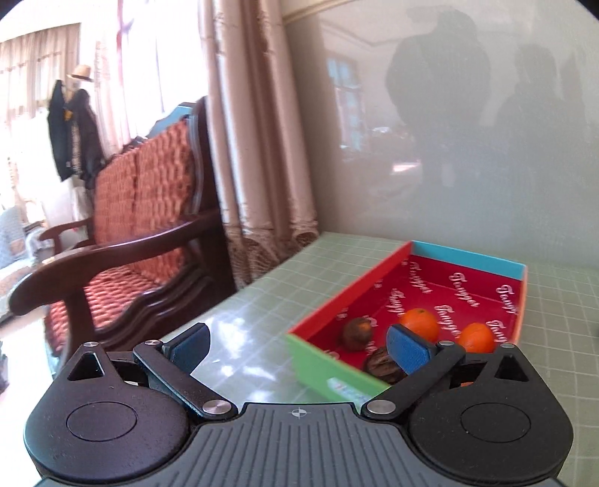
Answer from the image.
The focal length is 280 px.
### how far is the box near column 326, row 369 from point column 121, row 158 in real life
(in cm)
138.4

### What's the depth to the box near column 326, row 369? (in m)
0.200

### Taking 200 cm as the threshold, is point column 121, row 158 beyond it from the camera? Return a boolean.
False

